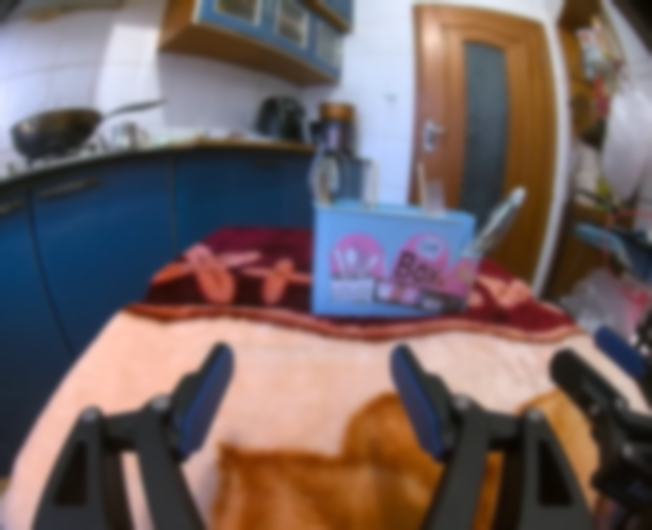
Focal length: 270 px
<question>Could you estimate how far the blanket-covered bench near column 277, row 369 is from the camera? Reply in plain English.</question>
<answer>18.4 centimeters from the camera.</answer>
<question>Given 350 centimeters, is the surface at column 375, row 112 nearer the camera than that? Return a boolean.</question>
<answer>True</answer>
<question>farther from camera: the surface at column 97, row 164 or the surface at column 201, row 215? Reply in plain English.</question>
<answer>The surface at column 201, row 215, I'd say.</answer>
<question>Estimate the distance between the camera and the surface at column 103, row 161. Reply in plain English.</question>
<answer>It's roughly 39.5 centimeters from the lens.</answer>
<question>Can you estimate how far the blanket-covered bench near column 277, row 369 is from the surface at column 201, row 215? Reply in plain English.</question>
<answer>I get 63.9 centimeters.</answer>
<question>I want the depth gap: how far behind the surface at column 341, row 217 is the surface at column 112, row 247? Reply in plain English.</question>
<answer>24.2 centimeters behind.</answer>
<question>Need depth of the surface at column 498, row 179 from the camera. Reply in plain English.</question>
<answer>Estimated at 119.9 centimeters.</answer>
